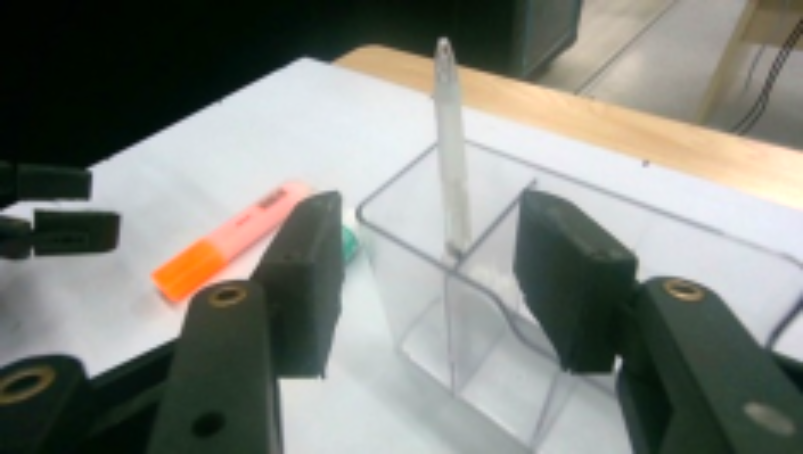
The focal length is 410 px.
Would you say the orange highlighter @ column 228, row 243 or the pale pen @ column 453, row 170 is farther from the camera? the orange highlighter
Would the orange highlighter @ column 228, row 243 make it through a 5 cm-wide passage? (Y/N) Y
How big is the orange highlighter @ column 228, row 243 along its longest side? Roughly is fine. 12 cm
